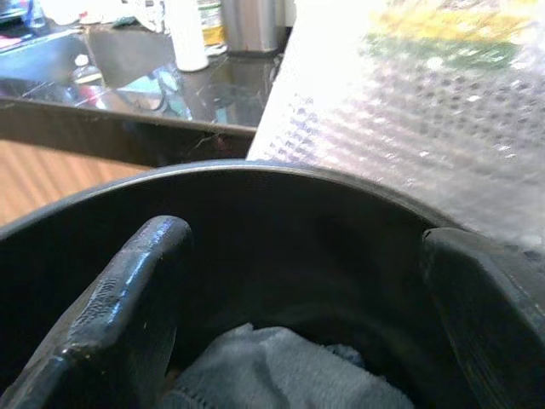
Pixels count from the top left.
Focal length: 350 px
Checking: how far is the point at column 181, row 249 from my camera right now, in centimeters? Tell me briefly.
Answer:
I'd say 9 cm.
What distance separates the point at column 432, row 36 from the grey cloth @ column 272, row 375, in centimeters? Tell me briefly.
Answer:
They're about 27 cm apart.
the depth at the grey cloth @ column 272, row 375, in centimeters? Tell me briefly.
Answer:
Roughly 29 cm.
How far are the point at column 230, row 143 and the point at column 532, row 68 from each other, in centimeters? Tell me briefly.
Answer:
I get 38 cm.
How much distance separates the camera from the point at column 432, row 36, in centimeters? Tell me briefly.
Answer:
It's 16 cm away.
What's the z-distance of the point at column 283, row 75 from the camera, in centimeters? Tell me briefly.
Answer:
The camera is 24 cm from the point at column 283, row 75.
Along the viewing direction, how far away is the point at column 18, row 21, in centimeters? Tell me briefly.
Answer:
The point at column 18, row 21 sits about 98 cm away.
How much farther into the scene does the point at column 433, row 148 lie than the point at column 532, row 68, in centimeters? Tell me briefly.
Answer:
4 cm behind.
